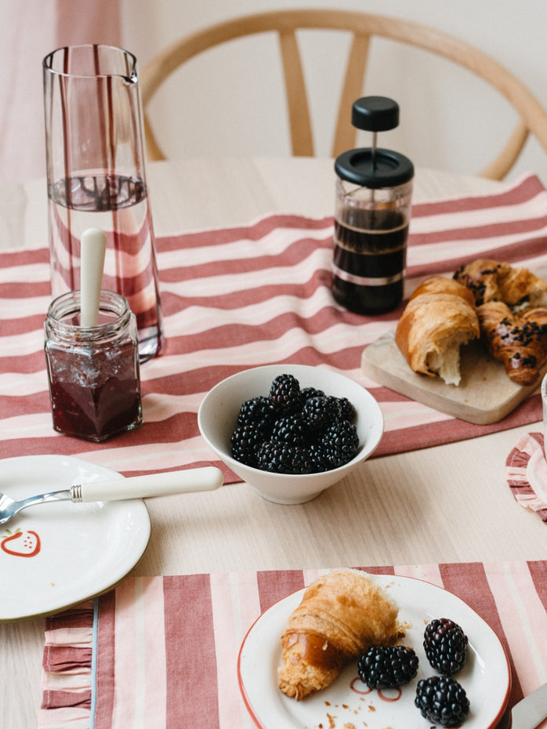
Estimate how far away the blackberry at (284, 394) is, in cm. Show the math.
Endpoints: (285, 372), (285, 415)
Actual size ≈ 4.2 cm
Size in pixels = 415 - 372 = 43 px
Focal length ≈ 970 px
Depth = focal length × actual size / size in pixels = 970 × 4.2 / 43 = 94.7 cm
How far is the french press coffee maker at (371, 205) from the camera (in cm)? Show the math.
Endpoints: (374, 96), (369, 315)
Actual size ≈ 27.6 cm
Size in pixels = √((374 - 369)² + (315 - 96)²) = 219 px
Depth = focal length × actual size / size in pixels = 970 × 27.6 / 219 = 122.2 cm
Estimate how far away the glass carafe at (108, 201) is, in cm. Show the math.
Endpoints: (112, 46), (141, 360)
Actual size ≈ 34.6 cm
Size in pixels = √((141 - 112)² + (360 - 46)²) = 315 px
Depth = focal length × actual size / size in pixels = 970 × 34.6 / 315 = 106.5 cm
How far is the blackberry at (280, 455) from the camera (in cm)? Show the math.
Endpoints: (256, 455), (309, 462)
Actual size ≈ 4.9 cm
Size in pixels = √((309 - 256)² + (462 - 455)²) = 53 px
Depth = focal length × actual size / size in pixels = 970 × 4.9 / 53 = 89.7 cm
